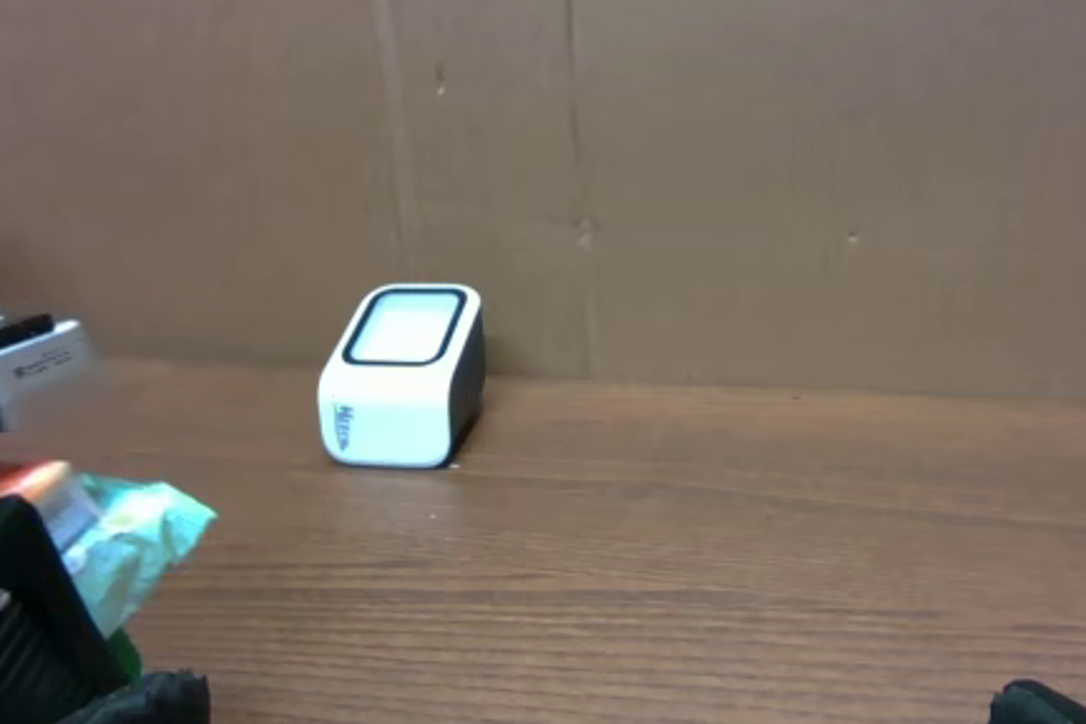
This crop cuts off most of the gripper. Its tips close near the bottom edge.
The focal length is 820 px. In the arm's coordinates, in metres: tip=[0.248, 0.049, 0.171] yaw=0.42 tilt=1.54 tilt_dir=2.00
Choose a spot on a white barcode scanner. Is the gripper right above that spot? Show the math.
White barcode scanner: pixel (400, 380)
Spot straight below the gripper: below the image
Gap right in the image ≈ -0.134 m
Gap up in the image ≈ 0.397 m
Image right, in the arm's axes = (cos(yaw), sin(yaw)) = (cos(0.42), sin(0.42)) = (0.913, 0.408)
Image up, in the arm's axes = (-sin(yaw), cos(yaw)) = (-0.408, 0.913)
Move = gap right · image right + gap up · image up = -0.134 · (0.913, 0.408) + 0.397 · (-0.408, 0.913) = (-0.284, 0.308) m
Goal = tip + move = (0.248, 0.049) + (-0.284, 0.308) = (-0.036, 0.357) m
Length of the move = √((-0.284)² + 0.308²) = 0.419 m
Lined up (within 0.02 m)? 0.419 ≥ 0.02, so no
